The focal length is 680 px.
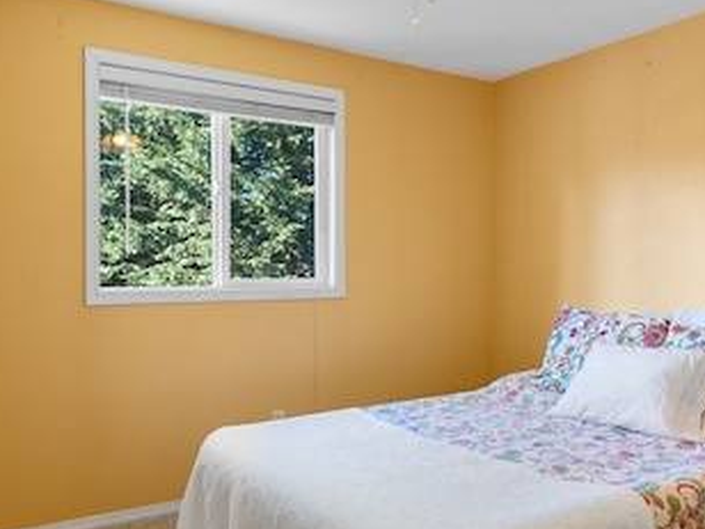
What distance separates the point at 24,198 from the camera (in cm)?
303

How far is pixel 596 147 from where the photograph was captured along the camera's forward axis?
3594mm

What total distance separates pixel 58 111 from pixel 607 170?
8.75 feet

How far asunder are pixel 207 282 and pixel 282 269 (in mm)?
408

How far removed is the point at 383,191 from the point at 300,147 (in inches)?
20.7

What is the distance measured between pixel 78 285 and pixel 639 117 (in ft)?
9.16

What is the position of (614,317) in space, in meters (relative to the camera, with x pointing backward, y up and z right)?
(-3.06, -0.24, 1.22)

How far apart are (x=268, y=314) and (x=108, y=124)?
1176mm

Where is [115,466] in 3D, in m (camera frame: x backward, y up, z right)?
(-3.21, -0.91, -1.05)

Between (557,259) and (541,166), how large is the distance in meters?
0.58

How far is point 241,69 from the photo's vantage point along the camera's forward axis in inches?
137

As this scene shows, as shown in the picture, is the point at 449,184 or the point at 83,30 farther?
the point at 449,184

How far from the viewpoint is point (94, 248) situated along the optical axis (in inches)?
124

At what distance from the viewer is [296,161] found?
375cm

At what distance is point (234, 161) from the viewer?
11.7 ft

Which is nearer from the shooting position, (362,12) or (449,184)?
(362,12)

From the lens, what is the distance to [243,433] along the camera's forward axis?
2.46m

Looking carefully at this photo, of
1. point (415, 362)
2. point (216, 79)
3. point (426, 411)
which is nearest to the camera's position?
point (426, 411)

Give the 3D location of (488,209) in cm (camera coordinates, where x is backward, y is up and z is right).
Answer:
(-429, 35, 88)

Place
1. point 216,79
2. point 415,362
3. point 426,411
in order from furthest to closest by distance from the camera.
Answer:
1. point 415,362
2. point 216,79
3. point 426,411

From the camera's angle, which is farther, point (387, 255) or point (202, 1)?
point (387, 255)

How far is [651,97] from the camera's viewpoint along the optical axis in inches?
129

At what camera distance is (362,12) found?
317 cm
